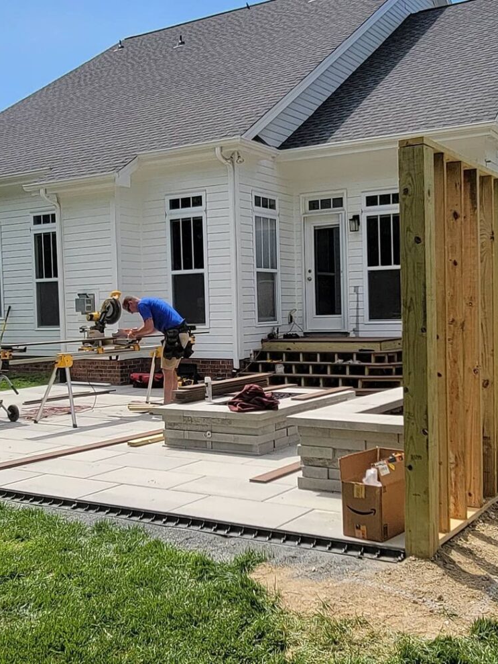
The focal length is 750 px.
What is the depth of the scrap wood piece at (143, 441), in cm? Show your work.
Opposite edges: (127, 445), (163, 436)
Real size ≈ 38.8 cm
Apparent size = √((163 − 127)² + (445 − 436)²) = 37 px
Distance from the camera = focal length × real size ÷ apparent size = 750 × 38.8 ÷ 37 = 786.5 cm
